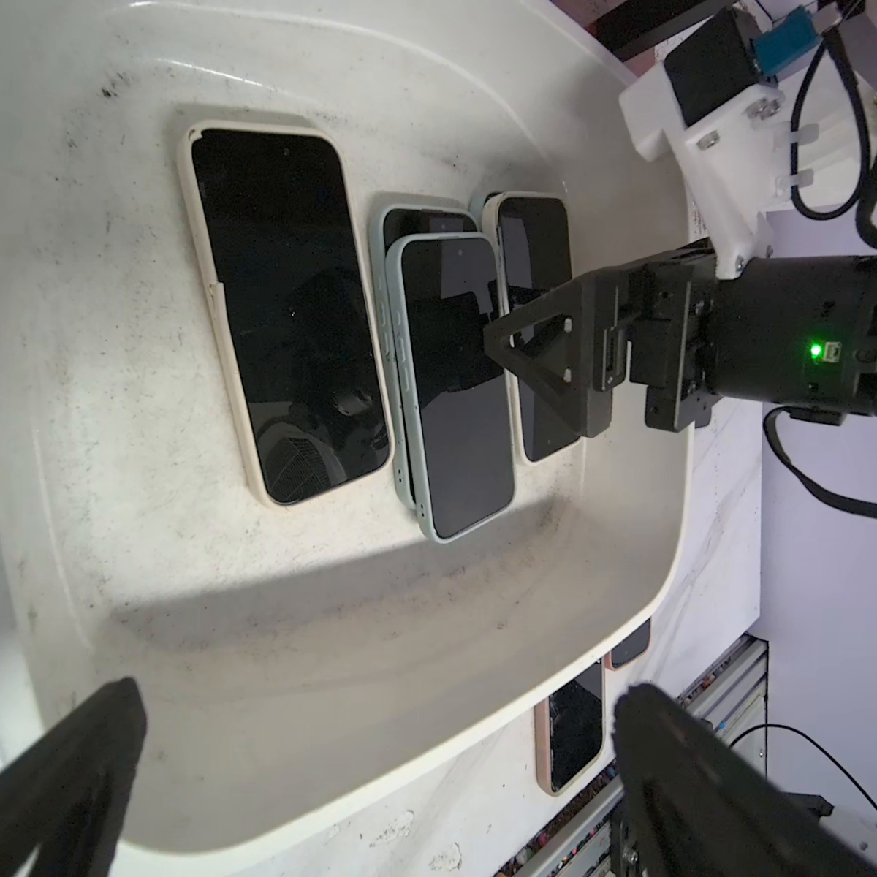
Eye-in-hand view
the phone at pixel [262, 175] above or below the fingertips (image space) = above
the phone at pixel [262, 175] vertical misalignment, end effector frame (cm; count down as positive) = -8.5
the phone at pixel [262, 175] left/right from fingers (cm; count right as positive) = -5.2
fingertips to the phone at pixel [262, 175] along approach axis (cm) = 16.9
